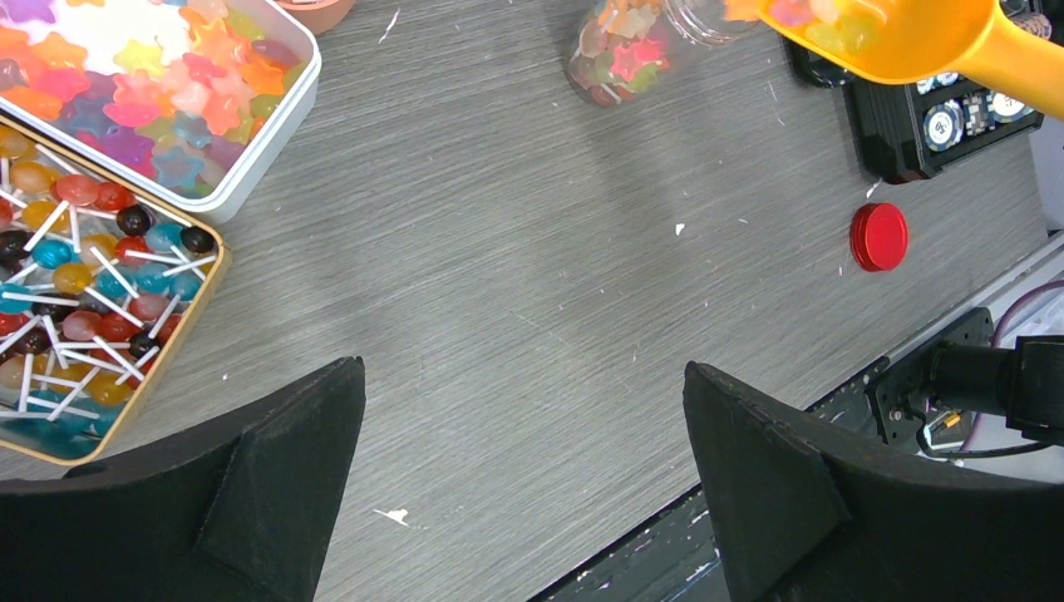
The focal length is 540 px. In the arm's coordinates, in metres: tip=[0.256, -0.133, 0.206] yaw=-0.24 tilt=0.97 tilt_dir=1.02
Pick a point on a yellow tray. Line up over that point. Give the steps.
Yellow tray: at (68, 450)
Where the gripper would land: (395, 344)
Gap right in the picture ≈ -0.148 m
Gap up in the picture ≈ -0.044 m
Picture right, in the arm's axes = (cos(yaw), sin(yaw)) = (cos(-0.24), sin(-0.24)) = (0.971, -0.238)
Picture up, in the arm's axes = (-sin(yaw), cos(yaw)) = (0.238, 0.971)
Move = gap right · picture right + gap up · picture up = -0.148 · (0.971, -0.238) + (-0.044) · (0.238, 0.971) = (-0.154, -0.007) m
New position = tip + move = (0.256, -0.133) + (-0.154, -0.007) = (0.102, -0.140) m
Distance to move = √((-0.154)² + (-0.007)²) = 0.154 m
Lined up before the move (within 0.02 m)? 0.154 ≥ 0.02, so no
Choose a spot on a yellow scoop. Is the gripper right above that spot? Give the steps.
Yellow scoop: at (944, 36)
Where the gripper would land: (395, 344)
Gap right in the picture ≈ 0.208 m
Gap up in the picture ≈ 0.142 m
Picture right, in the arm's axes = (cos(yaw), sin(yaw)) = (cos(-0.24), sin(-0.24)) = (0.971, -0.238)
Picture up, in the arm's axes = (-sin(yaw), cos(yaw)) = (0.238, 0.971)
Move = gap right · picture right + gap up · picture up = 0.208 · (0.971, -0.238) + 0.142 · (0.238, 0.971) = (0.236, 0.088) m
New position = tip + move = (0.256, -0.133) + (0.236, 0.088) = (0.492, -0.045) m
Distance to move = √(0.236² + 0.088²) = 0.252 m
Lined up (within 0.02 m)? 0.252 ≥ 0.02, so no
